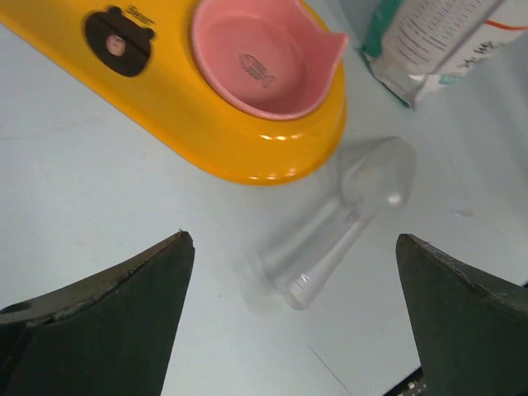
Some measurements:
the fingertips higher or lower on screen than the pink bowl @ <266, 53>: lower
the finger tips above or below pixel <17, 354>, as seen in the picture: above
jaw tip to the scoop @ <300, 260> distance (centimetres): 17.3
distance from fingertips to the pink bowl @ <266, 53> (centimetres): 24.3
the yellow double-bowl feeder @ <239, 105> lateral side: left
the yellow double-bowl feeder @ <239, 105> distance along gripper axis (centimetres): 15.0
